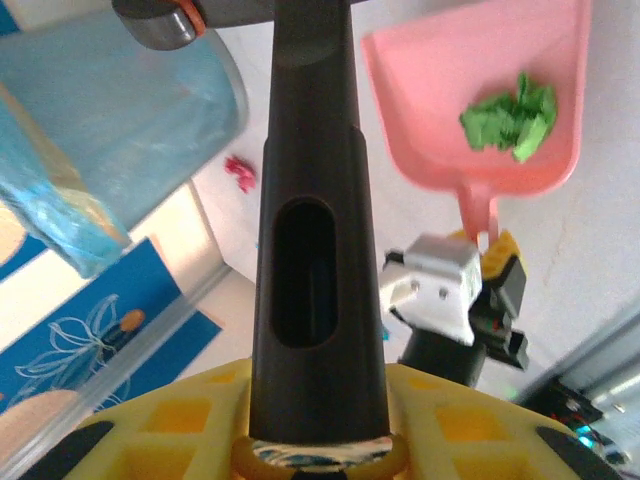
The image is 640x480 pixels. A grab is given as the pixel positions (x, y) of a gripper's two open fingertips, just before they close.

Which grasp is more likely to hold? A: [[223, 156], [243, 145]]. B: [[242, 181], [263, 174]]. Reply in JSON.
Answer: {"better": "B", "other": "slips"}

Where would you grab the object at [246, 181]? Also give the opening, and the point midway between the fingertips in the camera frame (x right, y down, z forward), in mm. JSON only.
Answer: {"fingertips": [[238, 153], [255, 192]], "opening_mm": 77, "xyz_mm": [-115, -107, 636]}

